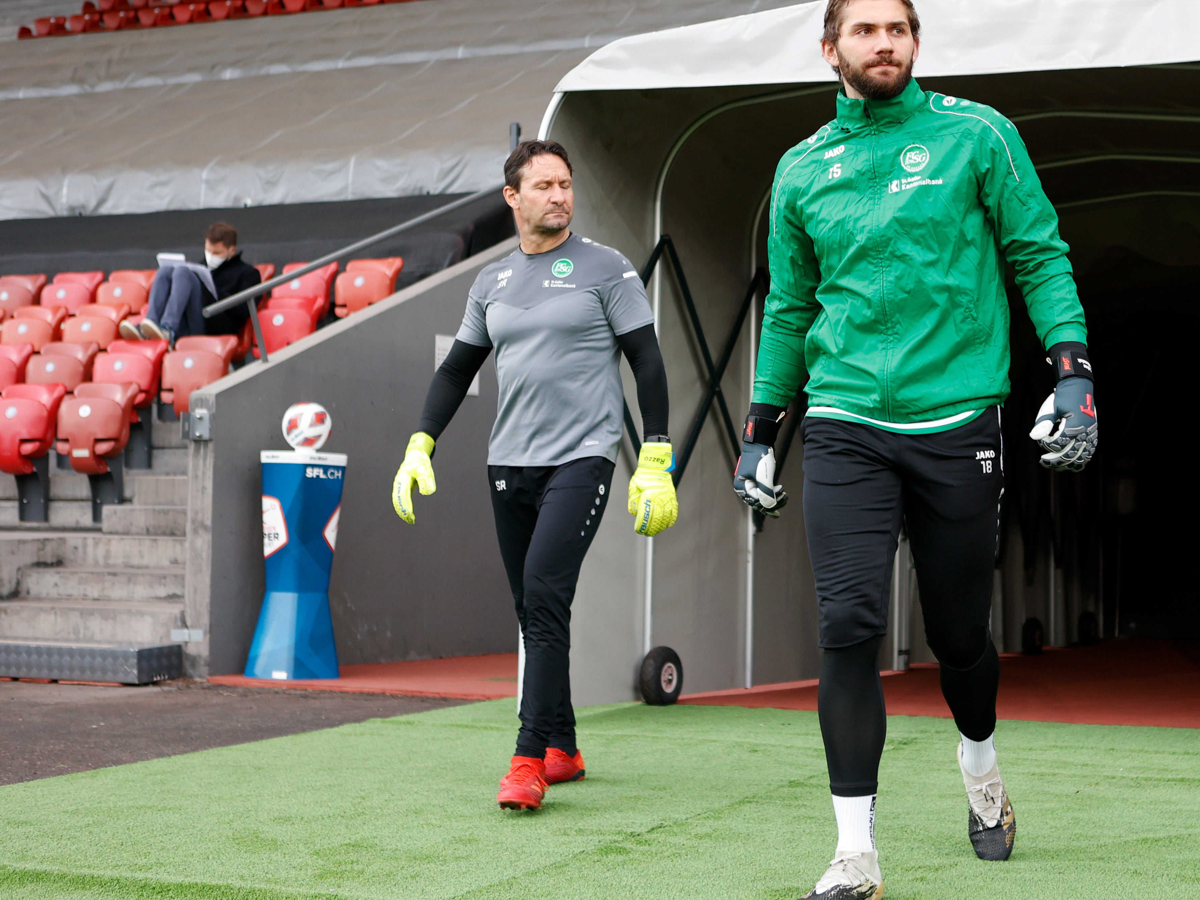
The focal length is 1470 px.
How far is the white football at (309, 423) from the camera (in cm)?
763.7
